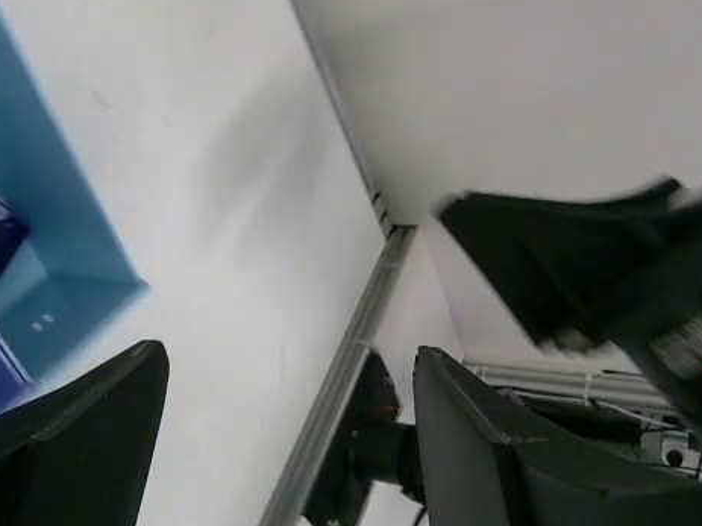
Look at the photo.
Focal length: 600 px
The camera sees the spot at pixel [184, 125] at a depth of 41.4 cm.
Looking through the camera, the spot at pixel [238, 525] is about 46.8 cm away.
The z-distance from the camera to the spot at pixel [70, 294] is 29.4 cm.
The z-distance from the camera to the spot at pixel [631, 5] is 50.7 cm.
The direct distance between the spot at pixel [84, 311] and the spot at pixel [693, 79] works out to 52.2 cm.
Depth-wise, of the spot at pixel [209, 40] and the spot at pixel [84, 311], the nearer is the spot at pixel [84, 311].
